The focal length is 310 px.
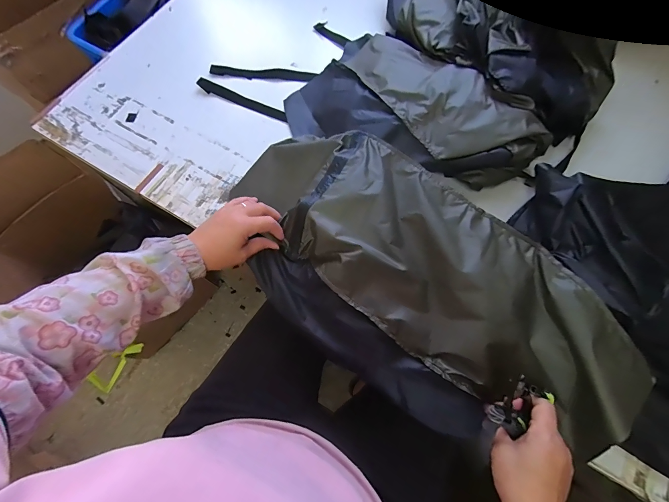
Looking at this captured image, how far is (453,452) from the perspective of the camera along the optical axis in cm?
48.9

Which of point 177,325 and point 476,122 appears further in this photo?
point 177,325

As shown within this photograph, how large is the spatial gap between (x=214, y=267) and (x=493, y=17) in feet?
2.02

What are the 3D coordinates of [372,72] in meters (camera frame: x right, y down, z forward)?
(0.064, -0.306, 0.533)

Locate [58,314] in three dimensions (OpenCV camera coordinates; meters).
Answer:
(-0.258, 0.059, 0.291)

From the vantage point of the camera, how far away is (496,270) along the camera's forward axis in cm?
39.8

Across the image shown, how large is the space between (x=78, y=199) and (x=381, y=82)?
108.1cm

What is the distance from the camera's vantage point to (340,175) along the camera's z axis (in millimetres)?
441

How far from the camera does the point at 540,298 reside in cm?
39.5

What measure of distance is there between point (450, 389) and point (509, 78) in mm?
457

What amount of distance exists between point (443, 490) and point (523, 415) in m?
0.22

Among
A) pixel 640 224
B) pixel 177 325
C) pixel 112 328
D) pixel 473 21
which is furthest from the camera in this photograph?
pixel 177 325

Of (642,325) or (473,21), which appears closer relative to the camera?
(642,325)

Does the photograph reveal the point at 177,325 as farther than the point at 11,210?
Yes

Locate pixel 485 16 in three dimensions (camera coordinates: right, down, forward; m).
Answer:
(0.260, -0.403, 0.535)

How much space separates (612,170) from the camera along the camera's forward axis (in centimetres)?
48.3

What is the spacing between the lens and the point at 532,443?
32.0cm

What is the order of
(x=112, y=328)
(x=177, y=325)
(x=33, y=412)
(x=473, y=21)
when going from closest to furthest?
(x=33, y=412), (x=112, y=328), (x=473, y=21), (x=177, y=325)

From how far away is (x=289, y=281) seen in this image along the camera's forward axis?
1.482ft

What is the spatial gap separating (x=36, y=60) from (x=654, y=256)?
153.9 cm

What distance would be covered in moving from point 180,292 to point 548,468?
43.2 centimetres

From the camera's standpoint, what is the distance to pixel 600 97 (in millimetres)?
504

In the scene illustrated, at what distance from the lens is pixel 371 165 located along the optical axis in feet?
1.44
